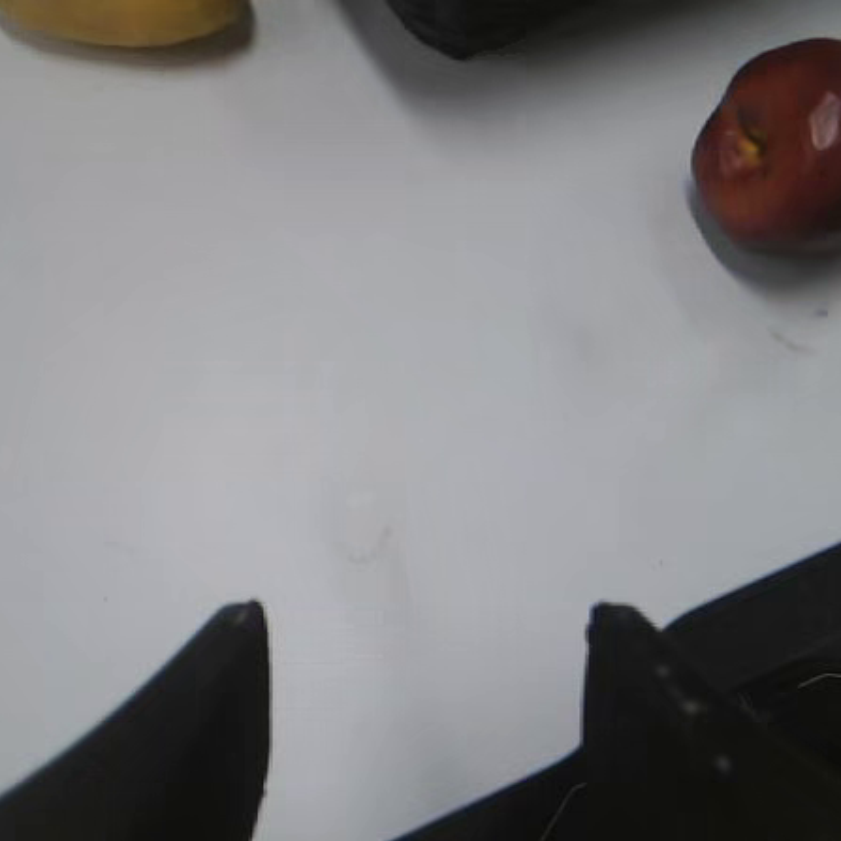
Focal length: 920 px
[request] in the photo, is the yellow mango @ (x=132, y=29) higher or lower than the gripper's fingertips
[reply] higher
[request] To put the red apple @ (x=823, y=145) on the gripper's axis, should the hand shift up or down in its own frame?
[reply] up
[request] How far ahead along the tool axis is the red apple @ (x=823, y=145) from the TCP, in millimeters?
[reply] 214 mm
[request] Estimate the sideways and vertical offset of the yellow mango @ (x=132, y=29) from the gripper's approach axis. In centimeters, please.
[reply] left: 11.5 cm and up: 8.5 cm
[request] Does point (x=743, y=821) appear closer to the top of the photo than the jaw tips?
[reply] no
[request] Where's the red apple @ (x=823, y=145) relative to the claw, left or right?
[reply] right
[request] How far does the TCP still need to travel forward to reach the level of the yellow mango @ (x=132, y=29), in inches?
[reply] 12.1 in
